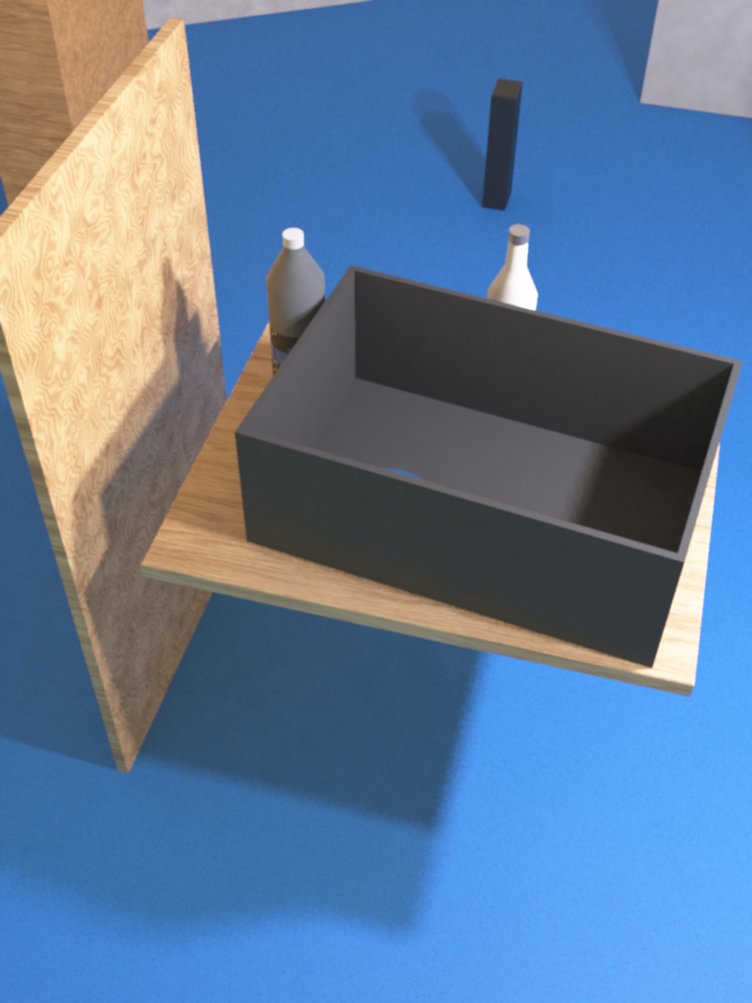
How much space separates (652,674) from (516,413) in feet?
1.663

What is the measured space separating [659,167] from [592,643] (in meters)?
2.380

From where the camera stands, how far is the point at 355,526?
1.619 metres

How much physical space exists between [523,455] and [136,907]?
99.2 centimetres

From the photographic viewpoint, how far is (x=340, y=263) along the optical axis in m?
3.238

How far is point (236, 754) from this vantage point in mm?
2200

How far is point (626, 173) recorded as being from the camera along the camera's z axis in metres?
3.554

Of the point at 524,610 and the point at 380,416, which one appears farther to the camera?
the point at 380,416

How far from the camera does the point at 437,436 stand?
74.31 inches

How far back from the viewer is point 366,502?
157.6 centimetres

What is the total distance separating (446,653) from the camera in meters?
2.358

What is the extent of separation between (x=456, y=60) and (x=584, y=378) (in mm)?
2584

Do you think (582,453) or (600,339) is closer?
(600,339)

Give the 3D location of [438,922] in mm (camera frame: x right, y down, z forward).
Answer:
(104, 700, 1986)

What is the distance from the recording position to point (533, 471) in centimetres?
183.5

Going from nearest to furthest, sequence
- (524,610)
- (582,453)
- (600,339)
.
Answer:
(524,610) → (600,339) → (582,453)

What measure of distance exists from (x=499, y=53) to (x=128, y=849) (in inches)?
119.66

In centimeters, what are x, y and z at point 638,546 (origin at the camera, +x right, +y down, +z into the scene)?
(31.9, 5.4, 144.6)

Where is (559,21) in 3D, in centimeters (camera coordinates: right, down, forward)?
(65.1, -170.4, 423.1)

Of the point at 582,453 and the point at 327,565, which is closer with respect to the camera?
the point at 327,565

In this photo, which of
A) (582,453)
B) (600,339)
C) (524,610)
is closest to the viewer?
(524,610)

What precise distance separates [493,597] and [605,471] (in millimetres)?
345

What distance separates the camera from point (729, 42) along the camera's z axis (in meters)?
3.624
